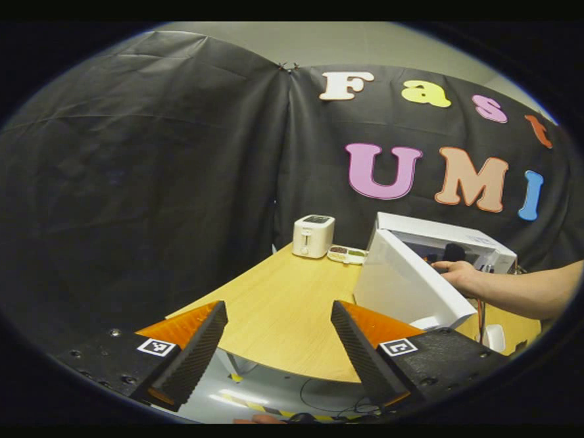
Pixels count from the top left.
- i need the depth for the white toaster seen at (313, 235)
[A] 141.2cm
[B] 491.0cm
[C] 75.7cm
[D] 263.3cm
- [C] 75.7cm
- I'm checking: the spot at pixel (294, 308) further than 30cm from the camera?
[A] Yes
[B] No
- [A] Yes
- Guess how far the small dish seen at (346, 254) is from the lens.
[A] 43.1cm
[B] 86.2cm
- [B] 86.2cm
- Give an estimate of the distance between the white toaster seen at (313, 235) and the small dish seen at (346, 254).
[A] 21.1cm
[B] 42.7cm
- [A] 21.1cm
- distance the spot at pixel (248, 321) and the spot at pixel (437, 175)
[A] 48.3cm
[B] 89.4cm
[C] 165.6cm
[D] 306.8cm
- [B] 89.4cm
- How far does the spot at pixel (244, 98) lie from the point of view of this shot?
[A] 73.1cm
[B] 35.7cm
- [A] 73.1cm
